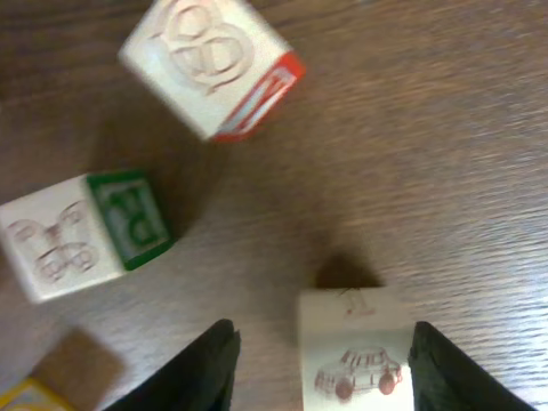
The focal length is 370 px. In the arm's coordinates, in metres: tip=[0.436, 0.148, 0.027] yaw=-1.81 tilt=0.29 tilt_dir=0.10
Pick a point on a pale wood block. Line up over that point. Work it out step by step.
Pale wood block: at (206, 53)
Where the gripper would land: (322, 328)
Gap right in the image ≈ -0.030 m
Gap up in the image ≈ 0.071 m
Image right, in the arm's axes = (cos(yaw), sin(yaw)) = (cos(-1.81), sin(-1.81)) = (-0.237, -0.972)
Image up, in the arm's axes = (-sin(yaw), cos(yaw)) = (0.972, -0.237)
Move = gap right × image right + gap up × image up = -0.030 × (-0.237, -0.972) + 0.071 × (0.972, -0.237) = (0.076, 0.012) m
New position = tip + move = (0.436, 0.148) + (0.076, 0.012) = (0.512, 0.160) m
Length of the move = √(0.076² + 0.012²) = 0.077 m
Lined up to begin with (within 0.02 m)? 0.077 ≥ 0.02, so no
